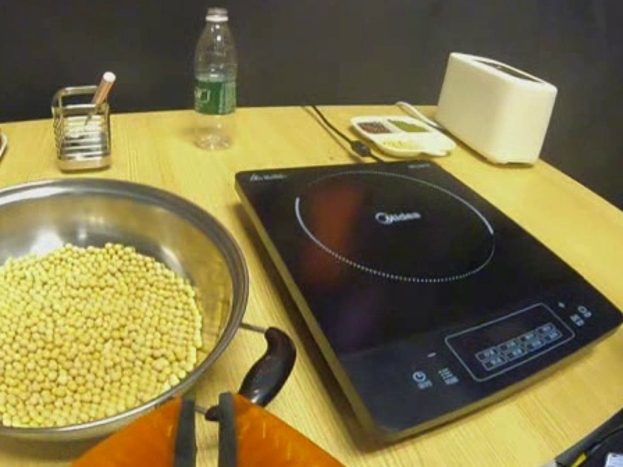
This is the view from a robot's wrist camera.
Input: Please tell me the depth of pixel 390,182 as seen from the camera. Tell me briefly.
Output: About 19.1 in from the camera.
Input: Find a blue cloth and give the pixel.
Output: I can't see the blue cloth here.
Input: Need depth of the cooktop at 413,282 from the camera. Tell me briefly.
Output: 13.4 in.
